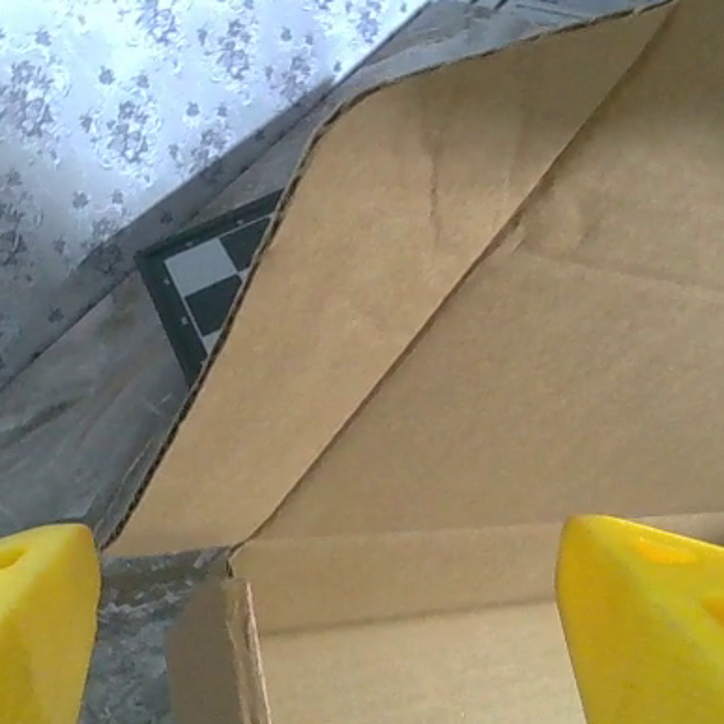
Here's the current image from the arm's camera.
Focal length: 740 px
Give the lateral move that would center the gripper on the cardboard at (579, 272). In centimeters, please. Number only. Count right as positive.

4.8

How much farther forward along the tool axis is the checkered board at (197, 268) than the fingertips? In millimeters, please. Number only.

390

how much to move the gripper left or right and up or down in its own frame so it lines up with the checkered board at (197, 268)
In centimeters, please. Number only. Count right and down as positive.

(-8.5, 13.4)

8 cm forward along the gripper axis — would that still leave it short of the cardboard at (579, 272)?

no

